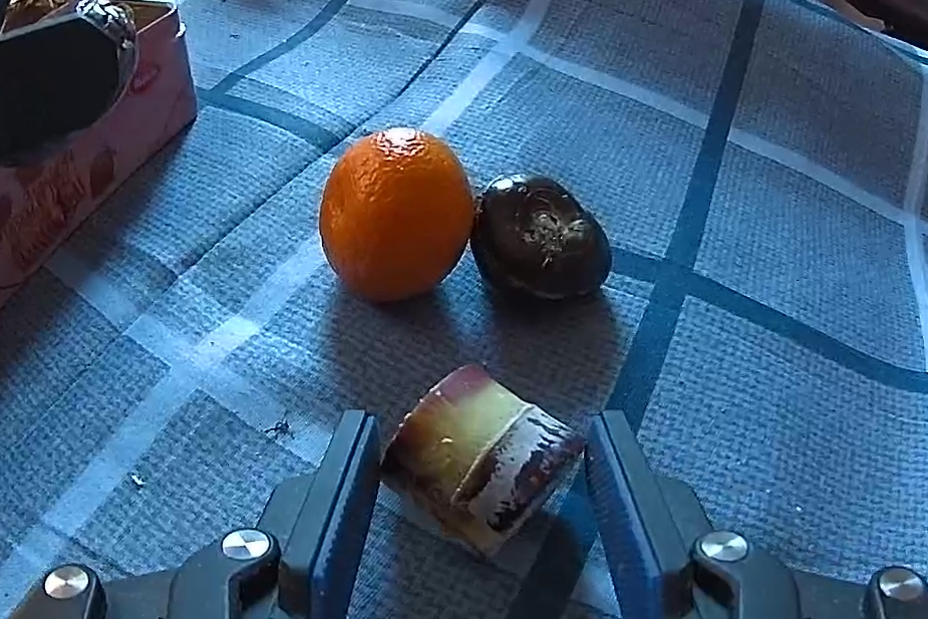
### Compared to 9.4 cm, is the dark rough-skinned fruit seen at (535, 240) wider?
no

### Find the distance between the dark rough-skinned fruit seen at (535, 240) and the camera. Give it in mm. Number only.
164

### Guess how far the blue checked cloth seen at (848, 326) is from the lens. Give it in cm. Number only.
18.5

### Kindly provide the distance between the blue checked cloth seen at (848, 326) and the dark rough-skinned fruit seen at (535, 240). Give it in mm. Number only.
117

